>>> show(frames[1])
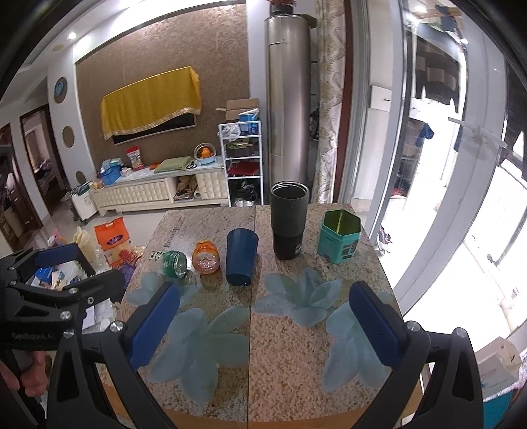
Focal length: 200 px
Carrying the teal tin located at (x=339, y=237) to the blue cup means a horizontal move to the left in the frame.
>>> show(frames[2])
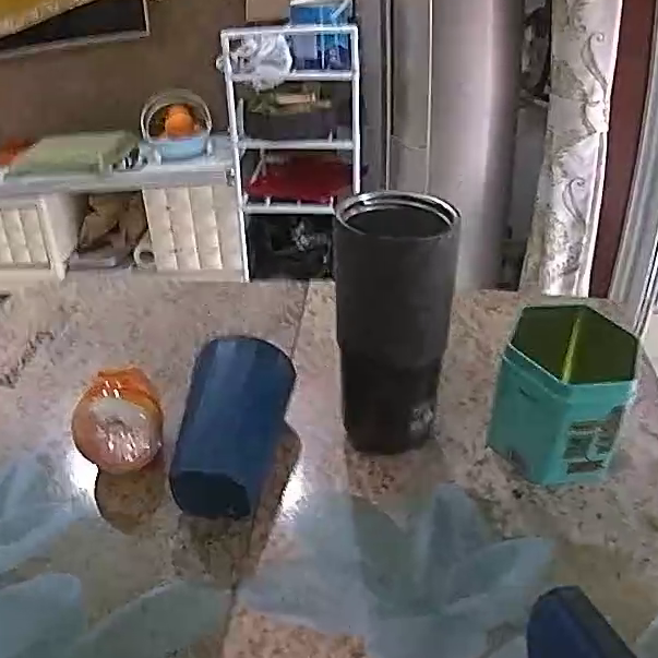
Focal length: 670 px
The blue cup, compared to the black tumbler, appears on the left side in the image.
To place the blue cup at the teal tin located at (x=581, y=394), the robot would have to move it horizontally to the right in the image.
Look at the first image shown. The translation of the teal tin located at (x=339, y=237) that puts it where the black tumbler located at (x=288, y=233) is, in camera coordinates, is 4.4 inches to the left, 0.4 inches up and 0.2 inches back.
